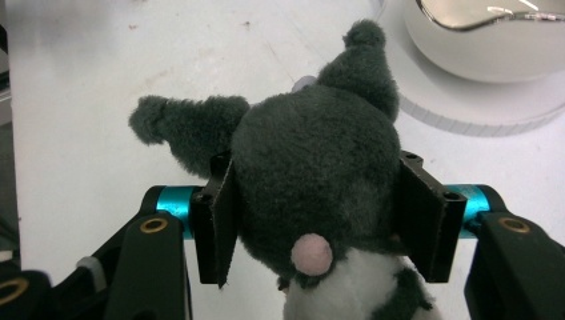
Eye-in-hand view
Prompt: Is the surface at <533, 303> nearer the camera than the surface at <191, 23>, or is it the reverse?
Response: surface at <533, 303>

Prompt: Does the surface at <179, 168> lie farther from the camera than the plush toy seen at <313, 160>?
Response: yes

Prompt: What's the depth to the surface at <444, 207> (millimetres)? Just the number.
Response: 67

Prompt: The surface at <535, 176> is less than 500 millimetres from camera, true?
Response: yes

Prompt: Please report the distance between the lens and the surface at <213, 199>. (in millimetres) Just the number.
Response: 71

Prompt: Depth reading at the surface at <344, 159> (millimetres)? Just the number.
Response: 77

